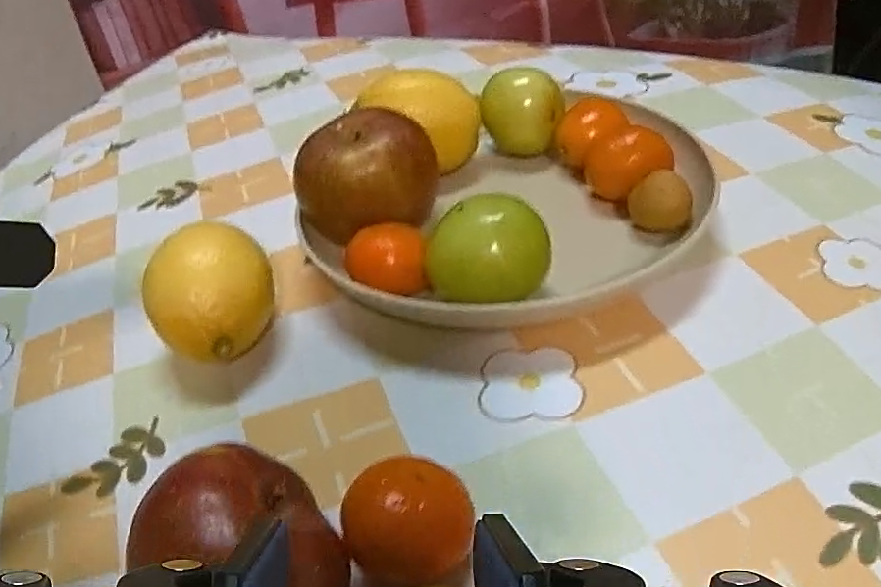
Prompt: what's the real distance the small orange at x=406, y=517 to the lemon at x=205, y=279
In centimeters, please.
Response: roughly 14.9 cm

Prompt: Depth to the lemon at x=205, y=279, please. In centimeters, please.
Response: roughly 28.1 cm

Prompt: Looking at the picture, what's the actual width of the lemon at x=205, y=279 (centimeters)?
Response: roughly 5.4 cm

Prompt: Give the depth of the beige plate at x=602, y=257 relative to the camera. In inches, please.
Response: roughly 12.0 in

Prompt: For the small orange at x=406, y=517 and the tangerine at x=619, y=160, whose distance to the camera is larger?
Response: the tangerine

